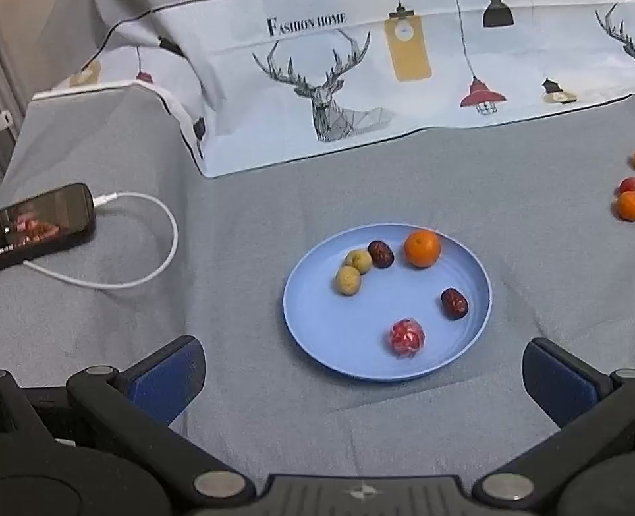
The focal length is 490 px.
For the spot at x=531, y=236 and the spot at x=20, y=370, whose distance to the camera is larger?
(a) the spot at x=531, y=236
(b) the spot at x=20, y=370
=> (a) the spot at x=531, y=236
Tell me which of the spot at x=506, y=10 and the spot at x=506, y=185 is more distant from the lens.
(a) the spot at x=506, y=185
(b) the spot at x=506, y=10
=> (b) the spot at x=506, y=10
What is the depth value of the spot at x=430, y=161?
(a) 631 mm
(b) 2096 mm
(c) 3819 mm
(d) 1150 mm
=> (a) 631 mm
